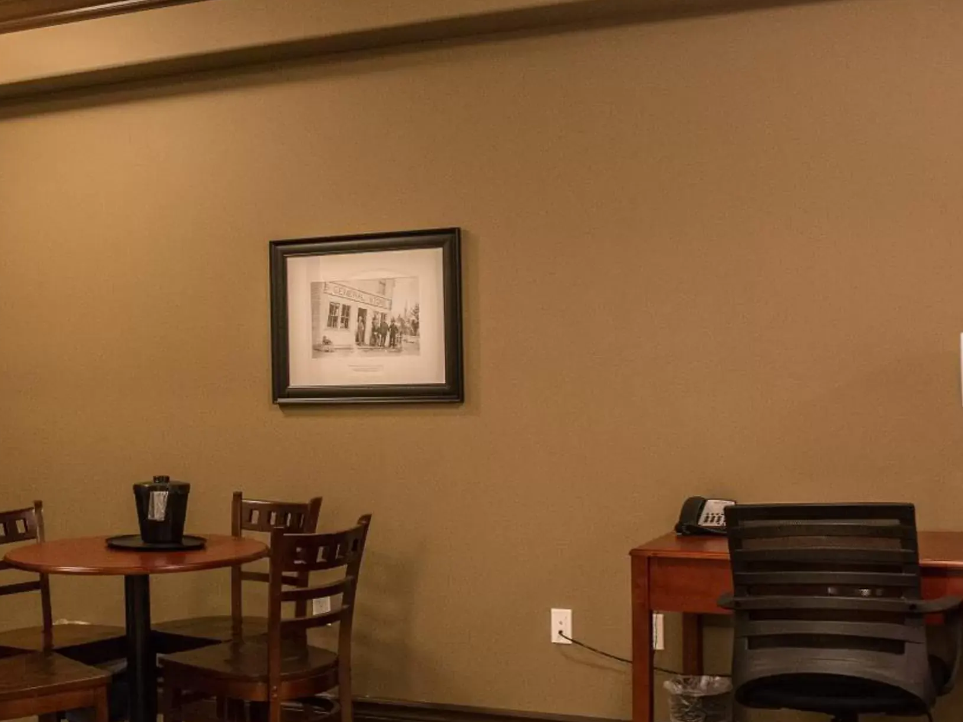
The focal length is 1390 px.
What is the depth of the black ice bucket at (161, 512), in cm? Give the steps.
Edge pixels: (161, 476), (161, 548)
True size across the line of sight ≈ 22.1 cm
Apparent size = 548 - 476 = 72 px
Distance = focal length × true size / apparent size = 1390 × 22.1 / 72 = 426.7 cm
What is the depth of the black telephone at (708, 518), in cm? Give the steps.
Edge pixels: (681, 506), (735, 506)
True size across the line of sight ≈ 16.1 cm
Apparent size = 735 - 681 = 54 px
Distance = focal length × true size / apparent size = 1390 × 16.1 / 54 = 414.4 cm
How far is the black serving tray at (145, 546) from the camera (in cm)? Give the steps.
Edge pixels: (105, 542), (205, 544)
True size across the line of sight ≈ 31.5 cm
Apparent size = √((205 - 105)² + (544 - 542)²) = 100 px
Distance = focal length × true size / apparent size = 1390 × 31.5 / 100 = 437.9 cm
